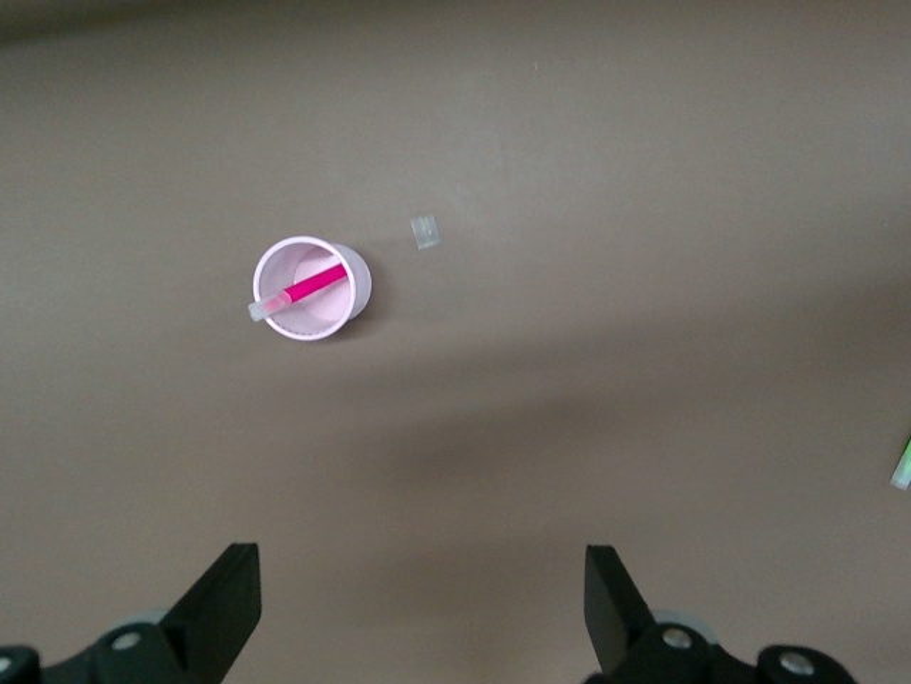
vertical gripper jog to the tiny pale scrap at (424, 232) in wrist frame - 0.14 metres up
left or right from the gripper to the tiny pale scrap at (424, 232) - left
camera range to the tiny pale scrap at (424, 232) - 0.55 metres
